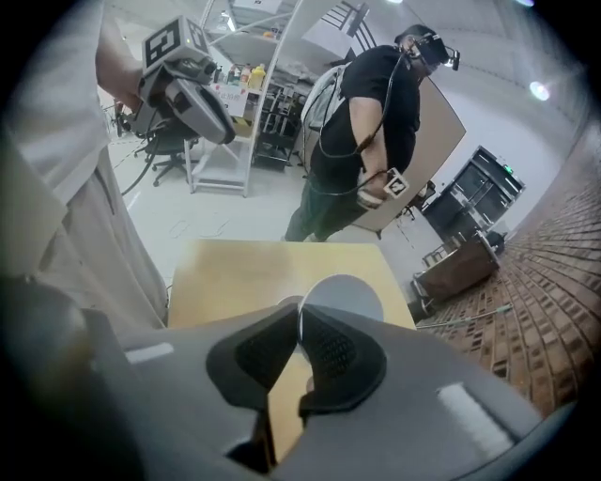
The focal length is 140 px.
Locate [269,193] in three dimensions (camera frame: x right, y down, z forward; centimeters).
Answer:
(-37.0, -49.4, 169.7)

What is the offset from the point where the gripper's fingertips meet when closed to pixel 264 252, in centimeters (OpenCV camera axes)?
(-7.6, -1.1, 21.5)

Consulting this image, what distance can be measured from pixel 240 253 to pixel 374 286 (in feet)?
1.22

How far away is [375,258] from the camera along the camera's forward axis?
45.0 cm

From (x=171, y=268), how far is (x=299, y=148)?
311.6cm

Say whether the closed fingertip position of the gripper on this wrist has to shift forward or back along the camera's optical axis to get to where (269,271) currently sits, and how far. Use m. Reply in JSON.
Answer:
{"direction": "forward", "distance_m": 0.190}

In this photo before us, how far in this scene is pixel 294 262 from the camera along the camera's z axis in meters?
0.33

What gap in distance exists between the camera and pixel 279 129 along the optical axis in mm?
1920

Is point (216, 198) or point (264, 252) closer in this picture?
point (264, 252)

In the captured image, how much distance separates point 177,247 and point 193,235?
0.563ft

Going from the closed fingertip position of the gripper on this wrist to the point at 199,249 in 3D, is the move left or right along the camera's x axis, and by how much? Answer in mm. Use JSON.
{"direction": "left", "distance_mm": 207}

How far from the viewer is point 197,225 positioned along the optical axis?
1090 mm

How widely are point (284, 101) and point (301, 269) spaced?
4.29 metres

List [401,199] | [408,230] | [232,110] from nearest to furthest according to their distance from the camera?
[232,110] < [401,199] < [408,230]

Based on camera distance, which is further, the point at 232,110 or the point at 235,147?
the point at 235,147

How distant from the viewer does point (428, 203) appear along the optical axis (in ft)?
11.24

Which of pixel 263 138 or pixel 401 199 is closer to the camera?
pixel 401 199

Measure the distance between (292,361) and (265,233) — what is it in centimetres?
118.0

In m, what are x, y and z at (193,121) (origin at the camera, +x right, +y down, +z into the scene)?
(-0.126, -0.134, 0.118)

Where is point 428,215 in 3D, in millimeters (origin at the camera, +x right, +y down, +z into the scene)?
(3996, -570, 3505)

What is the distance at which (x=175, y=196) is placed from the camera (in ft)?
3.79

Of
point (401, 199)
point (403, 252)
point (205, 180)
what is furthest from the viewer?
point (403, 252)

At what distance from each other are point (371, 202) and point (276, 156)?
76.71 inches

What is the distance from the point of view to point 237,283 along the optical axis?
0.26 meters

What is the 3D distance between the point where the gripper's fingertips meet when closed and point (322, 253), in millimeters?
283

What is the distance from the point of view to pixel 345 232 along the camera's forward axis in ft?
5.73

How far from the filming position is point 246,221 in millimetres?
1318
